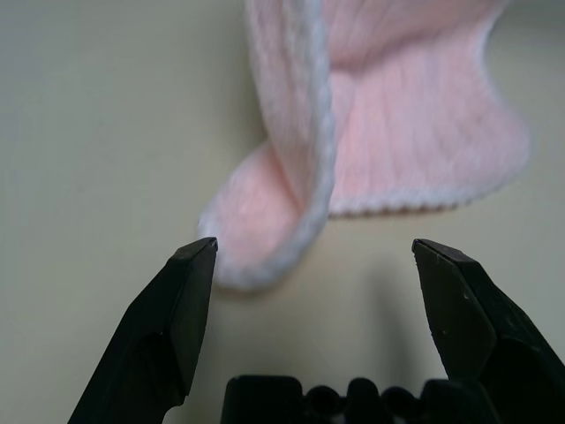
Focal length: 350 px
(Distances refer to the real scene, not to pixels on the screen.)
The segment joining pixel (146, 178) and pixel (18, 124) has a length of 13.2 centimeters.
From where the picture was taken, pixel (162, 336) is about 7.5 centimeters away.
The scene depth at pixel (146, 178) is 21.8 centimeters.
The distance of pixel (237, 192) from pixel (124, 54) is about 20.2 centimeters.
